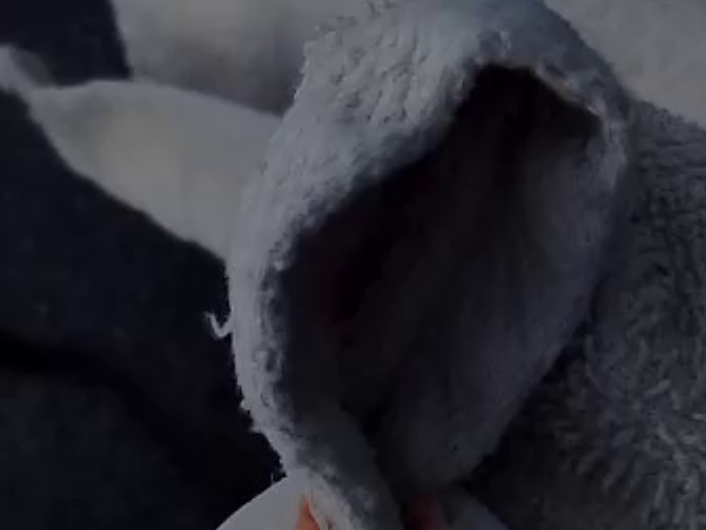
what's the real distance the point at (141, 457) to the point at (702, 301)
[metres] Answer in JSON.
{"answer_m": 0.244}
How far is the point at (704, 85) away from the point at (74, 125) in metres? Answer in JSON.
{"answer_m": 0.164}
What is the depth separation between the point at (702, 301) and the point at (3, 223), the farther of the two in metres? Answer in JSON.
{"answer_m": 0.281}
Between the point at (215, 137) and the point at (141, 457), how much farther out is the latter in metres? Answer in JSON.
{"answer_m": 0.088}
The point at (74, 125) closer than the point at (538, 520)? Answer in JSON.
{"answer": false}
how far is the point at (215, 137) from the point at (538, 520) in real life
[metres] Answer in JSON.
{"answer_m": 0.148}
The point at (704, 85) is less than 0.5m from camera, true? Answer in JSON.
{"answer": true}
